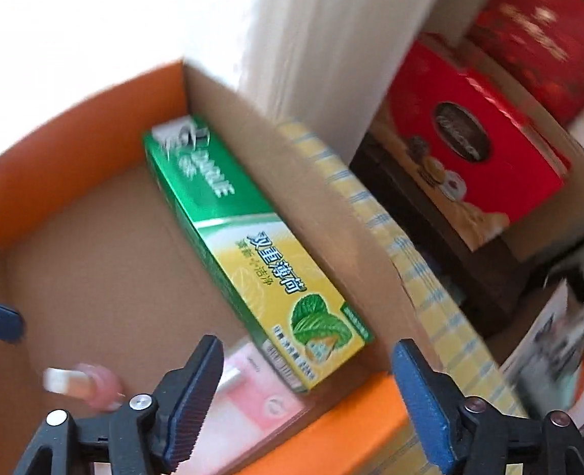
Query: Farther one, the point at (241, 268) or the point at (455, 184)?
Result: The farther one is the point at (455, 184).
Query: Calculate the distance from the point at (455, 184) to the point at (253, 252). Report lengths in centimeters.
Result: Around 42.8 cm.
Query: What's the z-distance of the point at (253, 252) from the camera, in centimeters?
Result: 19.3 cm or so.
